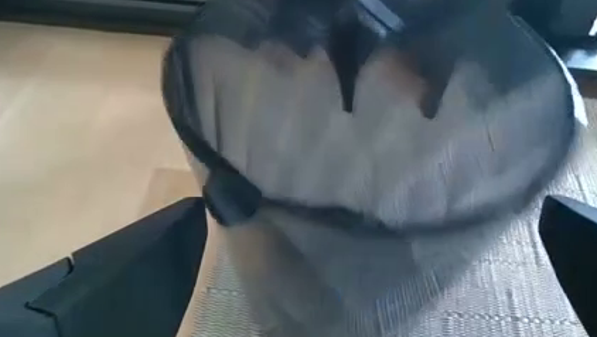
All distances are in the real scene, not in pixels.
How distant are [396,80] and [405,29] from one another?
0.015 meters

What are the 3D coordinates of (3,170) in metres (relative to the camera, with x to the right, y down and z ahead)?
(-0.146, 0.001, 0.238)

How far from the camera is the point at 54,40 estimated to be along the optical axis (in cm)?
31.6

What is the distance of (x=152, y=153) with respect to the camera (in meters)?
0.247

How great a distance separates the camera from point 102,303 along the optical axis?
71 millimetres

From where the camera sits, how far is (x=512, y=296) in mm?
191

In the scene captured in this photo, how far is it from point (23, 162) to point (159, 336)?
0.638 ft

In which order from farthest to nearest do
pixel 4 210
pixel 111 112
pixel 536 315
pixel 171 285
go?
pixel 111 112, pixel 4 210, pixel 536 315, pixel 171 285

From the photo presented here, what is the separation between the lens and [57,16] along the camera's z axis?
0.315 meters

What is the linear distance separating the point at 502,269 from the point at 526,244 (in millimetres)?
20

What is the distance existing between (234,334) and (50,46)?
238 millimetres

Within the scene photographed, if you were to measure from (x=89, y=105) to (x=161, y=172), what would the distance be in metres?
0.073

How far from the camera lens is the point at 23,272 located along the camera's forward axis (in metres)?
0.201

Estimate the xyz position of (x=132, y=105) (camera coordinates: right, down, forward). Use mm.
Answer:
(-96, -37, 273)

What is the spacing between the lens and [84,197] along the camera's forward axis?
0.749 feet

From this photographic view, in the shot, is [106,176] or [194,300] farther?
[106,176]

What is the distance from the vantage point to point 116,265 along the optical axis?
0.247ft

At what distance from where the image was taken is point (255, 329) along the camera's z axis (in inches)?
7.26

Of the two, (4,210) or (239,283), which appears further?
(4,210)

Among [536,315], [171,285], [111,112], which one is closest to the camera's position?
[171,285]

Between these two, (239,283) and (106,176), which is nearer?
(239,283)

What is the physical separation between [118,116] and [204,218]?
18.1cm

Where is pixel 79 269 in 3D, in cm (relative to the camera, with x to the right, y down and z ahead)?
(-3.3, 1.5, 7.4)
